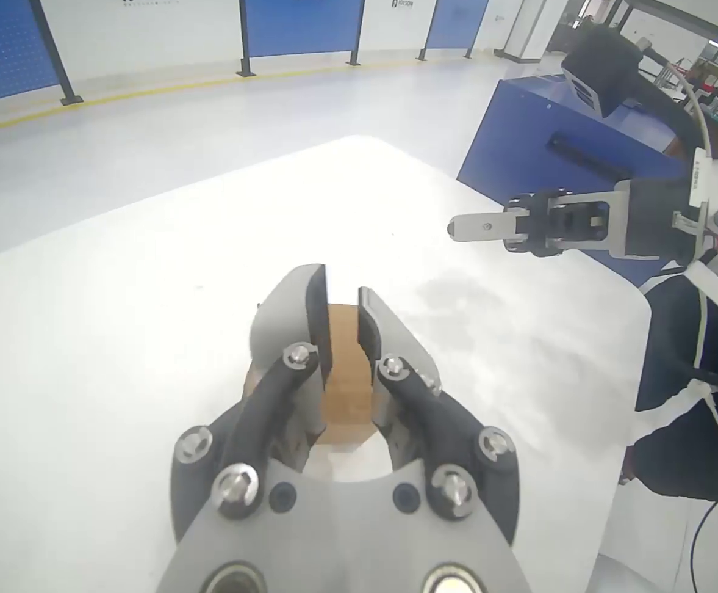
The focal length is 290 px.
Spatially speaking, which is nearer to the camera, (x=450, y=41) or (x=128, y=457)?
(x=128, y=457)

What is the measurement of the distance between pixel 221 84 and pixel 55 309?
3.074 metres

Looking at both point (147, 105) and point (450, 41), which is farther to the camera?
point (450, 41)

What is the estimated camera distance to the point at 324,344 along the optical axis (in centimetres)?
11.7

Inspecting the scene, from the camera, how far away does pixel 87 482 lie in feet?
0.611

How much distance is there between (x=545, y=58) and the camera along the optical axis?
5087mm

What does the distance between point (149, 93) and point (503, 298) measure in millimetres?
3108

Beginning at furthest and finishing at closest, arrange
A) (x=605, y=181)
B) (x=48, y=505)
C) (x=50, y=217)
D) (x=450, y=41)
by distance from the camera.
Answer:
(x=450, y=41)
(x=50, y=217)
(x=605, y=181)
(x=48, y=505)

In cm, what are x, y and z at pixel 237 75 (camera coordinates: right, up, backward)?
(-114.3, 208.3, -261.5)

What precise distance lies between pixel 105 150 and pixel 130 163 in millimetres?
246

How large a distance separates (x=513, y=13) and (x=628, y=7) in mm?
4650

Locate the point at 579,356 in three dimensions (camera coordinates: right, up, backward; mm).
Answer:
(252, -68, -332)

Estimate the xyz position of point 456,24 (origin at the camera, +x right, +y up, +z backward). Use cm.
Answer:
(133.4, 370.2, -378.4)

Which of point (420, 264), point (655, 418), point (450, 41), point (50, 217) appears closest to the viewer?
point (420, 264)

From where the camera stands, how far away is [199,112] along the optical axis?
209.7cm

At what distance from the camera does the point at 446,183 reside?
53.3 centimetres

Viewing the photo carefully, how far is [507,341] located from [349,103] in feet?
9.521

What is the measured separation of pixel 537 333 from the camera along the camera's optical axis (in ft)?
1.128

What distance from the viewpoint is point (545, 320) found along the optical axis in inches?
14.12

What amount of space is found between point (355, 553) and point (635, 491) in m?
1.388

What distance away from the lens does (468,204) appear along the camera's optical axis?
500mm

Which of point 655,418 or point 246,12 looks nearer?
point 655,418

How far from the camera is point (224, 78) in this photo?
2534mm
